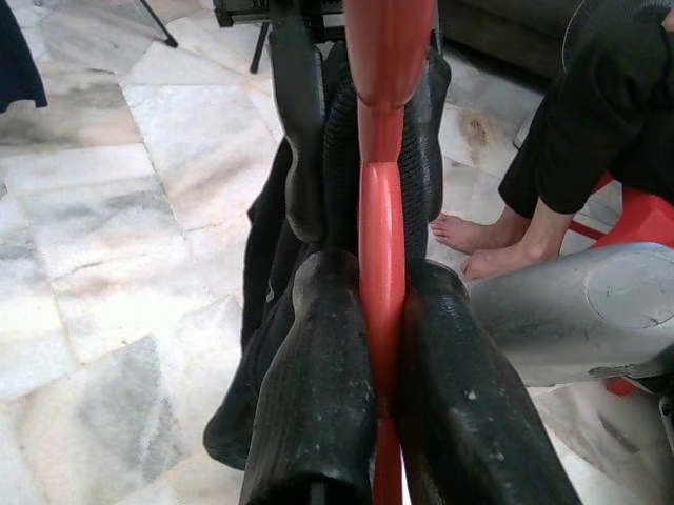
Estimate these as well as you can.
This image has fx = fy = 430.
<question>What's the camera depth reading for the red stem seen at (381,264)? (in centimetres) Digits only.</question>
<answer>7.7</answer>
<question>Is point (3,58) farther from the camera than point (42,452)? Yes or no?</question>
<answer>yes</answer>
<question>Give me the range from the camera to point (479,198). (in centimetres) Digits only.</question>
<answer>119.0</answer>
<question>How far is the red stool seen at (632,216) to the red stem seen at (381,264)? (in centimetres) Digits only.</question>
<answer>80.9</answer>
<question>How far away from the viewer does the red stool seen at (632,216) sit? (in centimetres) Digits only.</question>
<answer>72.0</answer>
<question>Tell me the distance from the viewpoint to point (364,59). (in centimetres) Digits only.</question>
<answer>6.7</answer>
